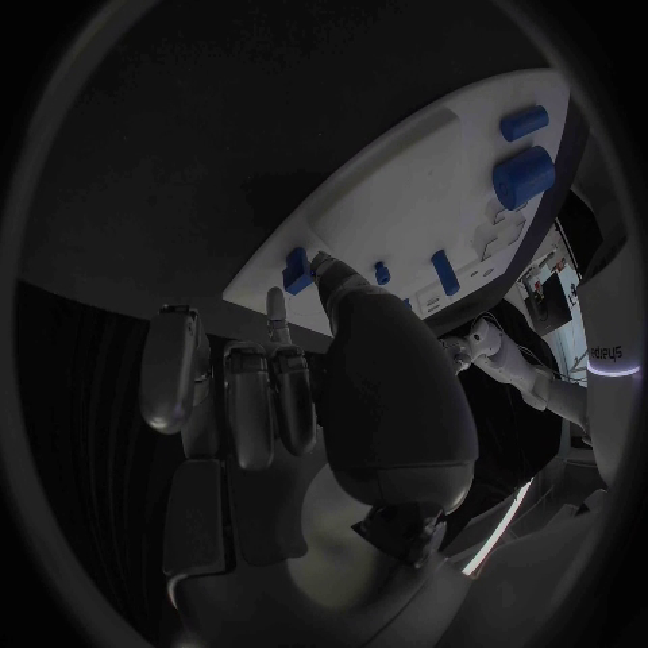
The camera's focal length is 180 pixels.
<question>If I'm looking through this camera, how far away is the spot at pixel (231, 265)?</question>
<answer>About 14.4 cm</answer>
<question>From where this photo was taken, how far away is the spot at pixel (436, 223)?</question>
<answer>About 12.7 cm</answer>
<question>Please tell me the depth of the spot at pixel (301, 265) as seen from the camera.</question>
<answer>About 13.1 cm</answer>
<question>What depth would a depth sensor at the camera report for the spot at pixel (313, 165)?</question>
<answer>About 9.6 cm</answer>
<question>At what distance from the camera does the spot at pixel (408, 273) appear?</question>
<answer>About 18.2 cm</answer>
